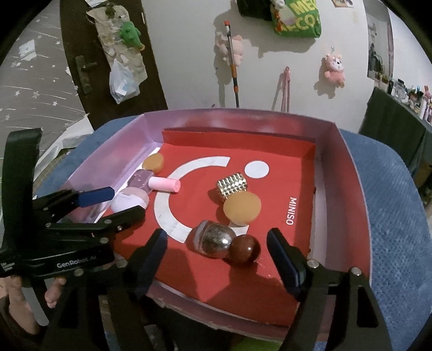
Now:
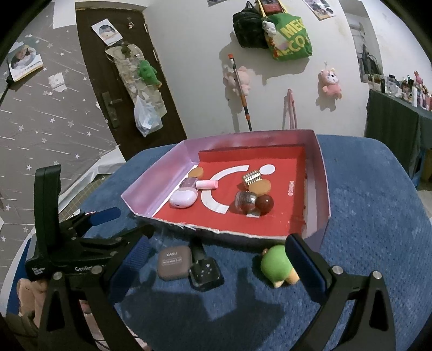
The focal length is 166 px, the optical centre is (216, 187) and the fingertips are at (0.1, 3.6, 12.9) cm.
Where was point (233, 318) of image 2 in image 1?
out of view
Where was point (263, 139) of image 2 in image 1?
[254, 121]
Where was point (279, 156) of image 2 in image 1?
[275, 150]
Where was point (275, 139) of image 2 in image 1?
[271, 125]
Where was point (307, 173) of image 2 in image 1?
[316, 184]
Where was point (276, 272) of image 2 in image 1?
out of view
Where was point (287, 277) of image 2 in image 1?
out of view
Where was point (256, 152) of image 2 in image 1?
[242, 140]
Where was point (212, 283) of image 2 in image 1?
out of view
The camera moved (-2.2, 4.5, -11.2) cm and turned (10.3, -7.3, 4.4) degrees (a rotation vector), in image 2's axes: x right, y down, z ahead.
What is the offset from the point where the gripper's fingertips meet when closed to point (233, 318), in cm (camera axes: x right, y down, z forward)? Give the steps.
In image 1: out of view, so can't triangulate
Depth ≈ 13.3 cm
Right of the camera ≈ 1.8 cm
Down from the camera ≈ 13.8 cm
From the fingertips = (right, down, depth) - fingertips = (1.8, 13.8, 13.3) - (0.1, 3.6, 12.9) = (1.7, 10.2, 0.4) cm
Between the fingers? no
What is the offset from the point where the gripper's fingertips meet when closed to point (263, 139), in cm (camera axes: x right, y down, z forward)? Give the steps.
In image 1: (254, 121)
Lens distortion: small
Without the rotation = (254, 121) rotated by (-10.3, 7.3, -4.4) degrees = (270, 149)
Shift in y = 149 - 139 = 10 px
Pixels from centre = 149 - 187 = -38 px
Depth = (focal length * move down - pixels from centre * move ahead) / shift = (166 * 4.5 - (-38) * (-11.2)) / 10 = (747 - 425.6) / 10 = 321.4 / 10 = 32.1 cm
Right of the camera ≈ 9.7 cm
Down from the camera ≈ -9.9 cm
From the fingertips = (right, down, depth) - fingertips = (9.7, -9.9, 32.1) - (0.1, 3.6, 12.9) = (9.6, -13.5, 19.2) cm
Between the fingers? no
